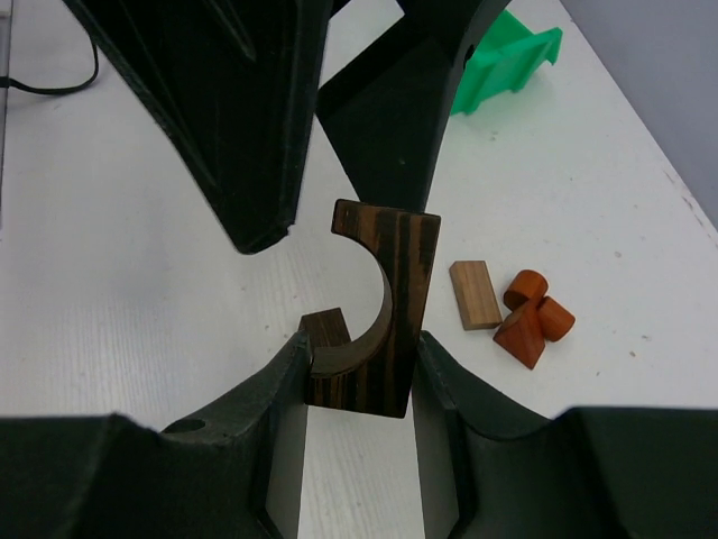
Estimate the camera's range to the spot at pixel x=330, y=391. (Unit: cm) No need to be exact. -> I'd estimate 13 cm.
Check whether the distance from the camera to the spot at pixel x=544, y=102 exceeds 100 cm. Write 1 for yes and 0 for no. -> 0
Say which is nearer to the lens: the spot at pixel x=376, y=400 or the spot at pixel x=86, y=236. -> The nearer one is the spot at pixel x=376, y=400.
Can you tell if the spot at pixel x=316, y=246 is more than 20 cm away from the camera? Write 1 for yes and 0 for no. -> 1
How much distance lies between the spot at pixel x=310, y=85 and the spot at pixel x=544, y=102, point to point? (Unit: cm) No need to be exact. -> 53 cm or so.
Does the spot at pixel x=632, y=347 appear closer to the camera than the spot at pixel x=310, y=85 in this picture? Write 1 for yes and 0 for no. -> 0
